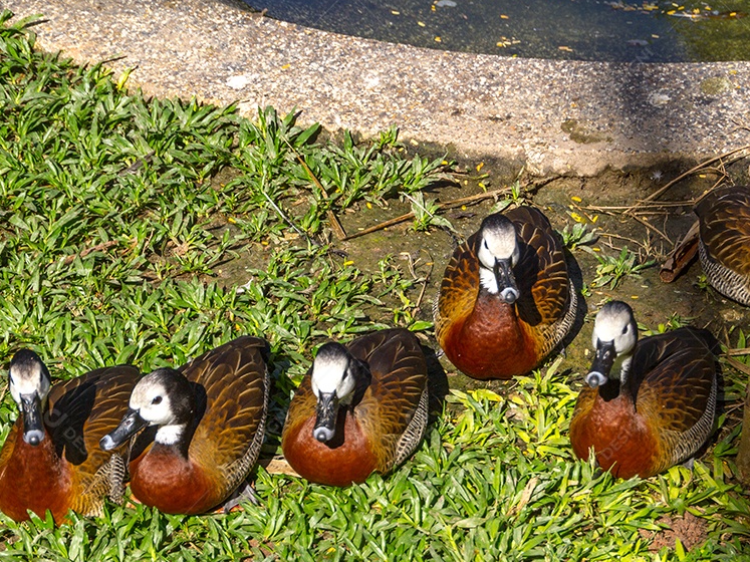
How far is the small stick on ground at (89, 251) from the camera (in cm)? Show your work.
Opposite edges: (62, 261), (117, 241)
True span ≈ 31.1 cm
Span in the image = √((117 - 62)² + (261 - 241)²) = 59 px
Focal length ≈ 1050 px
Distance from the camera = focal length × true span / span in the image = 1050 × 31.1 / 59 = 553.5 cm
